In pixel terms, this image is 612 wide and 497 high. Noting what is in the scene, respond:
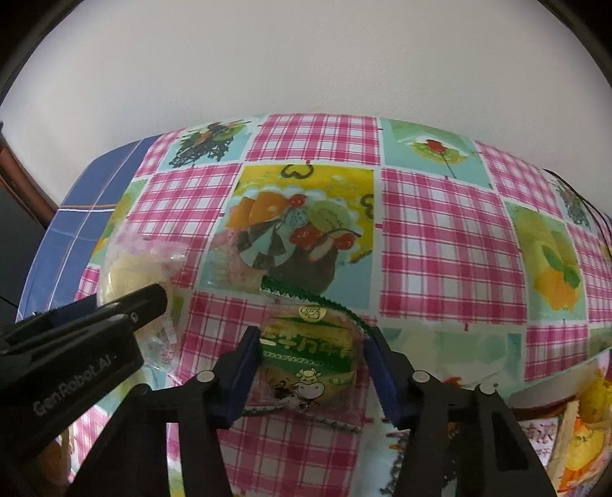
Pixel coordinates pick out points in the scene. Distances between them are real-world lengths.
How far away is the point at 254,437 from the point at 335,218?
150 millimetres

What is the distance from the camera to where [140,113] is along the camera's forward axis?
0.788 feet

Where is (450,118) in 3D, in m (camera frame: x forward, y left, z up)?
(0.192, -0.161, 0.173)

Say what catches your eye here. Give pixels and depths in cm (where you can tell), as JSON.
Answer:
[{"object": "green-labelled packaged cake", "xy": [308, 355], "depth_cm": 10.5}, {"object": "white wall", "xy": [306, 57]}]

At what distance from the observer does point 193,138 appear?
0.23 metres

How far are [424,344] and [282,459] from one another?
10.6cm

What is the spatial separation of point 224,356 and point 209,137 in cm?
24.5

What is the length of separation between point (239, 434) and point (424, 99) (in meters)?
0.34

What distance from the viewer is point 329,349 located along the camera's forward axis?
0.348 feet

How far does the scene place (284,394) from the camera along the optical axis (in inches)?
4.08

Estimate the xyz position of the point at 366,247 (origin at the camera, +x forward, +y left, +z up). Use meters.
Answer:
(0.149, -0.036, 0.014)

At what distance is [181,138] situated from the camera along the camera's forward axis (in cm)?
23.3

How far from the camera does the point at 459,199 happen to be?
16.0cm

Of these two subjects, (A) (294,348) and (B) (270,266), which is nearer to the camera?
(A) (294,348)

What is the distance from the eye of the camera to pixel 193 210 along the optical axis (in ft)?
0.58

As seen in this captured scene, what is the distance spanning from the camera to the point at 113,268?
0.11m

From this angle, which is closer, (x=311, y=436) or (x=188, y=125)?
(x=311, y=436)
